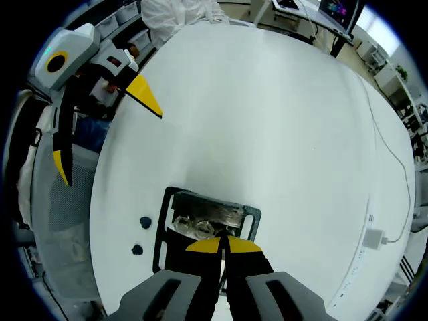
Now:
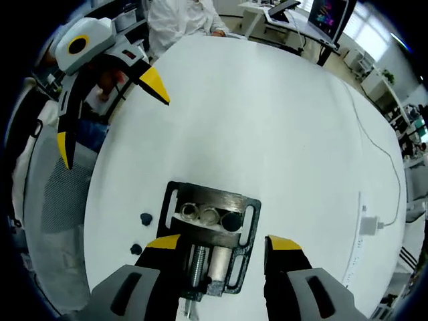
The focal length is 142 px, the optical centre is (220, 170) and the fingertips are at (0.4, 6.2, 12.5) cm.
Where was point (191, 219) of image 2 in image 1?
[185, 232]
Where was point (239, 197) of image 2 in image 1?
[235, 211]
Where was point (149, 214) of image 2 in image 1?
[149, 217]
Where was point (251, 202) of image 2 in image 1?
[251, 211]
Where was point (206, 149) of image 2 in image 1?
[206, 153]
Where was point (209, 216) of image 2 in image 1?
[203, 229]
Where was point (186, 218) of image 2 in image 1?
[181, 230]
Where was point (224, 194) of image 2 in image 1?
[220, 208]
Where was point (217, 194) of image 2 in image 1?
[212, 207]
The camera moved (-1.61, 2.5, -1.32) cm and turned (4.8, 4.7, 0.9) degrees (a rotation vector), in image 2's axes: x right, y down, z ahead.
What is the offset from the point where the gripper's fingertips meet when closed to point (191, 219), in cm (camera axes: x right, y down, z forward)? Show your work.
Same point in image 1: (185, 232)
Lens distortion: too large to triangulate
Depth ~ 14.1 cm
Right of the camera ~ -3.1 cm
Down from the camera ~ 5.2 cm
Offset = (right, down, depth) - fingertips = (-3.1, 5.2, 14.1) - (0.4, 6.2, 12.5) = (-3.5, -1.0, 1.6) cm
Between the fingers? no
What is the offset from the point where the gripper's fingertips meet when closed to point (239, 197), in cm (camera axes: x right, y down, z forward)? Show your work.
Same point in image 1: (235, 211)
Lens distortion: small
With the camera's turn undone = (235, 211) rotated by (-4.8, -4.7, -0.9) degrees = (224, 224)
Disparity in y = 224 - 197 = 27 px
Pixels from centre = 224 - 170 = 54 px
Depth = (focal length * move down - pixels from centre * move ahead) / disparity = (142 * 2.5 - 54 * (-1.32)) / 27 = (355 - (-71.28)) / 27 = 426.28 / 27 = 15.8 cm
Right of the camera = (x - centre x) * depth / focal length = (239 - 220) * 15.8 / 142 = 2.1 cm
Down from the camera = (y - centre y) * depth / focal length = (197 - 170) * 15.8 / 142 = 3.0 cm
Offset = (right, down, depth) - fingertips = (2.1, 3.0, 15.8) - (0.4, 6.2, 12.5) = (1.7, -3.2, 3.3) cm
Between the fingers? no
